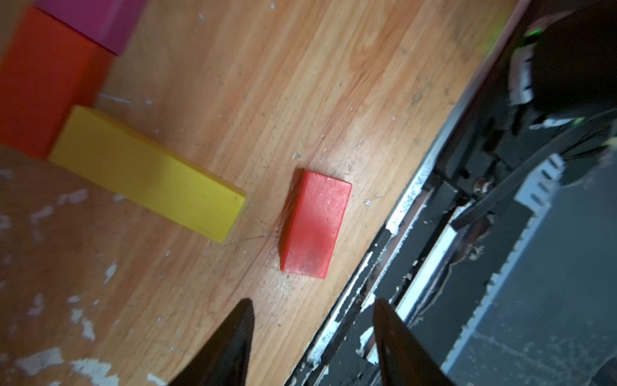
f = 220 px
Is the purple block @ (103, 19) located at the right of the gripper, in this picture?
no
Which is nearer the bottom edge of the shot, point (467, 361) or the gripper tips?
Point (467, 361) is closer to the bottom edge than the gripper tips.
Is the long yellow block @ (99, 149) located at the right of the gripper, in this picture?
no
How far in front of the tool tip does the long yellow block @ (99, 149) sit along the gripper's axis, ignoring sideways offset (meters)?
Along the gripper's pointing direction, the long yellow block @ (99, 149) lies ahead of the fingertips by 0.040 m.
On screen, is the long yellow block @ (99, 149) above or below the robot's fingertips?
In the image, the long yellow block @ (99, 149) is above the robot's fingertips.
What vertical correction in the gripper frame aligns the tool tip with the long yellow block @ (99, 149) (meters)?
For the arm to point straight at the long yellow block @ (99, 149), its up/down shift in gripper coordinates is 0.056 m up.
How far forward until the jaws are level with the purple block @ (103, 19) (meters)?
The forward distance from the fingertips along the gripper's axis to the purple block @ (103, 19) is 0.057 m.
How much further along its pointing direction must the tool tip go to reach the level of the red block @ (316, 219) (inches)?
The gripper's remaining advance to be level with the red block @ (316, 219) is 1.8 in.
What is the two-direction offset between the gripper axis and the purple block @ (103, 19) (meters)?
Aligning the claw with the purple block @ (103, 19) in the gripper's own frame takes 0.095 m left and 0.107 m up.
